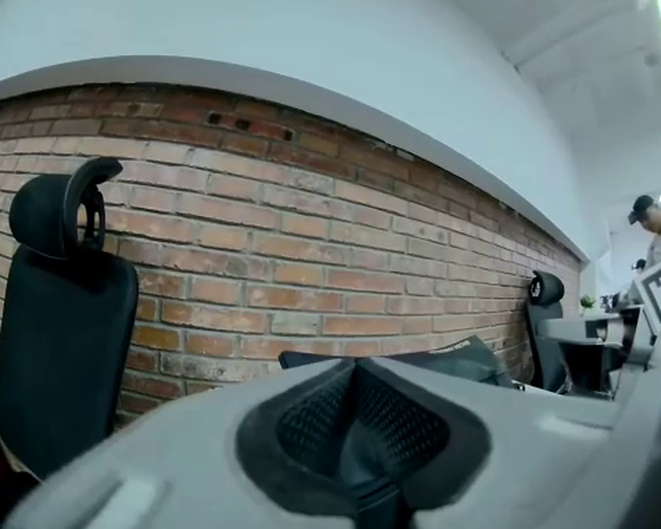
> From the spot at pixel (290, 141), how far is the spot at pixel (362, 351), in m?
~0.578 m
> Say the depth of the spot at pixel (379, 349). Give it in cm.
~54.2 cm
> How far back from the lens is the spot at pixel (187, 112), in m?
~0.412 m
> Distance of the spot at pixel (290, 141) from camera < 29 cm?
No
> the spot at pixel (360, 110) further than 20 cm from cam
Yes
